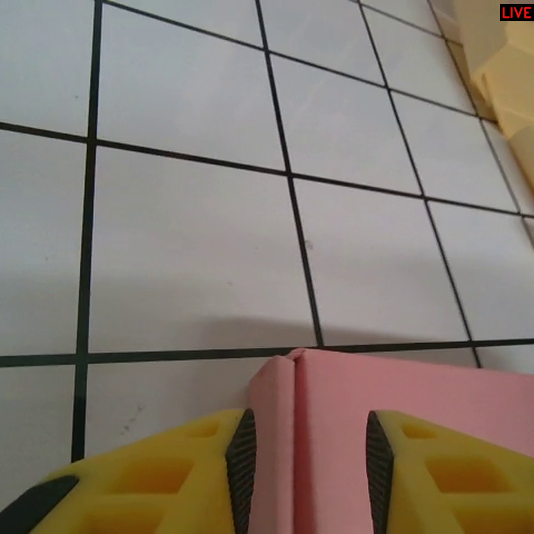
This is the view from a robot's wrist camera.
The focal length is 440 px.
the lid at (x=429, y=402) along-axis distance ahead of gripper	6 centimeters
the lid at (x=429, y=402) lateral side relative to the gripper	right
